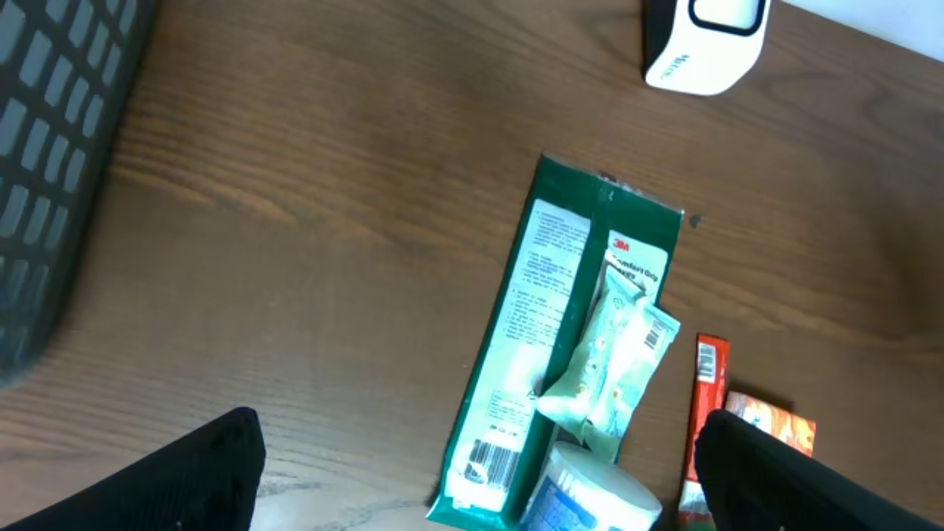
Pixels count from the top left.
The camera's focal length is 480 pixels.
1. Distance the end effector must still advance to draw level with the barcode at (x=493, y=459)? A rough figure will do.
approx. 19cm
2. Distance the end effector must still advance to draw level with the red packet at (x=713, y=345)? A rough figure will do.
approx. 28cm
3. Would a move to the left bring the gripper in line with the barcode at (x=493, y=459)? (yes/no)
no
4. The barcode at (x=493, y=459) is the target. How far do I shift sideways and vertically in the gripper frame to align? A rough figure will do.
right by 1cm; down by 22cm
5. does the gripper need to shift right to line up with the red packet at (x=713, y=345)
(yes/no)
yes
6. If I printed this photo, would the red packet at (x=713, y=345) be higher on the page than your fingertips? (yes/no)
yes
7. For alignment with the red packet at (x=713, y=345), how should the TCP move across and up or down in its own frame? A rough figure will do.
right by 21cm; down by 18cm
